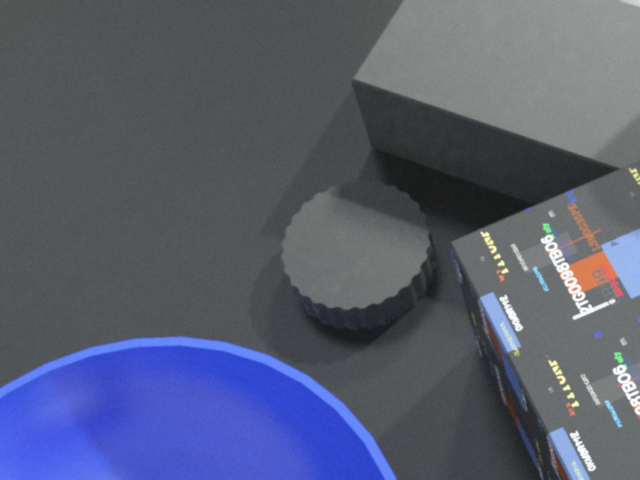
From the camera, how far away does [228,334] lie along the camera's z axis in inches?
23.72

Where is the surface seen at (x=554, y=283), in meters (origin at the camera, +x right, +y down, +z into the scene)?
(0.071, 0.013, 0.506)

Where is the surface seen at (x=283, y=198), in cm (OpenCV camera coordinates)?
(-1.4, -1.6, 62.9)

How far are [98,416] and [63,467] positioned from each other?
0.021m

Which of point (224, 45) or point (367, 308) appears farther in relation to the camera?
point (224, 45)

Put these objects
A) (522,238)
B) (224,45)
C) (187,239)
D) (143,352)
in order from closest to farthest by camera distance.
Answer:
(522,238)
(143,352)
(187,239)
(224,45)

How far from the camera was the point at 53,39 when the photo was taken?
696 millimetres

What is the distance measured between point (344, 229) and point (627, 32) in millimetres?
121

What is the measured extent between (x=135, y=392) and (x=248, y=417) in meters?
0.040

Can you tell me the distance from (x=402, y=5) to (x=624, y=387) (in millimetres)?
190

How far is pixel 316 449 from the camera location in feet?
1.777

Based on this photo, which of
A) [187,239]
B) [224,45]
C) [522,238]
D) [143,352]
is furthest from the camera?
[224,45]

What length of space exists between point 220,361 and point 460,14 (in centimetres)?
15.6

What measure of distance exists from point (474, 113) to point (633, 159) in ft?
0.191

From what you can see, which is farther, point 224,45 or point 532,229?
point 224,45

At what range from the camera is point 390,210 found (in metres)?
0.599

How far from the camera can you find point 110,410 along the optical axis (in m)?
0.567

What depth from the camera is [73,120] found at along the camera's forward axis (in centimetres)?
67.1

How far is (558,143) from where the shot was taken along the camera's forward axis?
0.565m

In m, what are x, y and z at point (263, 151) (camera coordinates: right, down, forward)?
(-0.022, -0.034, 0.643)

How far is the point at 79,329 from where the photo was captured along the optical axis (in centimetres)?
61.7

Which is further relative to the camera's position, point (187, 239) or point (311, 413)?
point (187, 239)

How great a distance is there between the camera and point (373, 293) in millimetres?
582
